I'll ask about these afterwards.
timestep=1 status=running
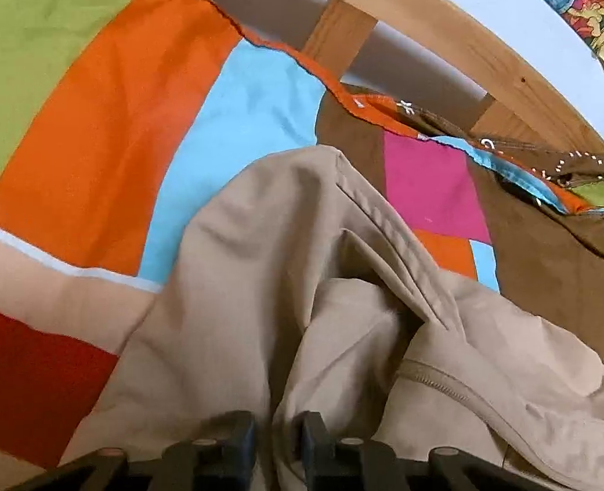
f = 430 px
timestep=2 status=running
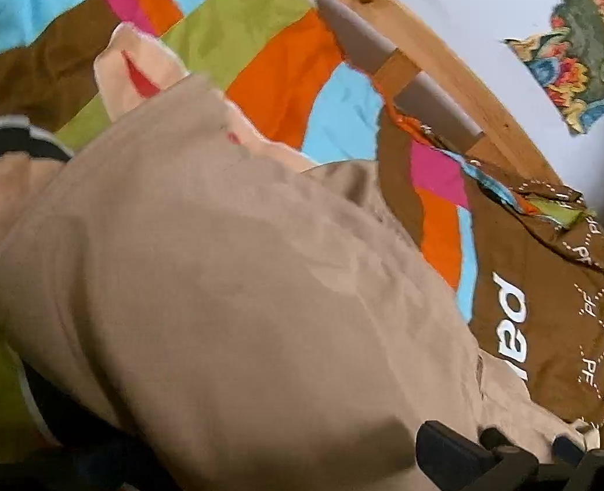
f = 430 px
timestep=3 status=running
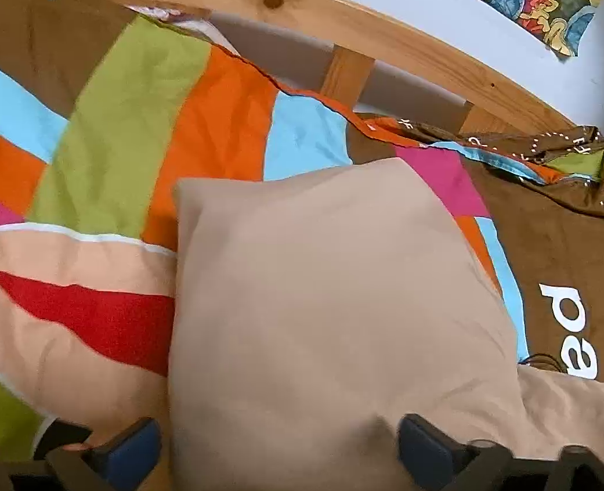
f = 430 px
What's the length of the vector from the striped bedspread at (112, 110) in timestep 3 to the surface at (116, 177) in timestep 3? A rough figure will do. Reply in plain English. Straight line: 6 cm.
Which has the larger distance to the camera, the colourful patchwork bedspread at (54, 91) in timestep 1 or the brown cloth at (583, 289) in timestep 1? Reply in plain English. The brown cloth is deeper.
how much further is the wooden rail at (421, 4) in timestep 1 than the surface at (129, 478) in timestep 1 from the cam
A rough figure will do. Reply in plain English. 26 cm behind.
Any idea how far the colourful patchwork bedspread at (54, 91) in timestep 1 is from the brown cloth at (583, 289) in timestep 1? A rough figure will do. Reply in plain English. They're about 44 cm apart.
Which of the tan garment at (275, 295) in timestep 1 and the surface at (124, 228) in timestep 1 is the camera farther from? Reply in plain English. I'd go with the surface at (124, 228) in timestep 1.
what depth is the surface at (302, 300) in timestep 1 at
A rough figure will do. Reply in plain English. The surface at (302, 300) in timestep 1 sits about 17 cm away.
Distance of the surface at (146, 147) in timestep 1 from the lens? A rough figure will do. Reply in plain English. Close to 23 cm.
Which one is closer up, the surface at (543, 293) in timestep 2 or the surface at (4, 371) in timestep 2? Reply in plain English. The surface at (4, 371) in timestep 2 is closer.
